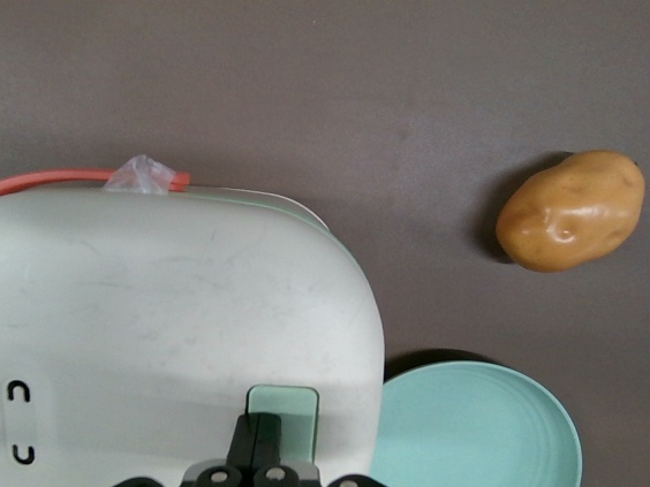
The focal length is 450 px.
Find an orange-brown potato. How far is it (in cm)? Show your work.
Location: (569, 211)
Opposite edges: (548, 168), (597, 257)
Span in the image = sqrt((597 - 548)**2 + (257 - 168)**2) = 102 px
Actual span ~ 6.4 cm
Distance = focal length * actual span / span in the image = 450 * 6.4 / 102 = 28.2 cm
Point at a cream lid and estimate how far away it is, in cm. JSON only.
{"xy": [148, 333], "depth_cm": 14.9}
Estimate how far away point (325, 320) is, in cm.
15.2
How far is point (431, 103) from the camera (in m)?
0.306
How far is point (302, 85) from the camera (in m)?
0.306
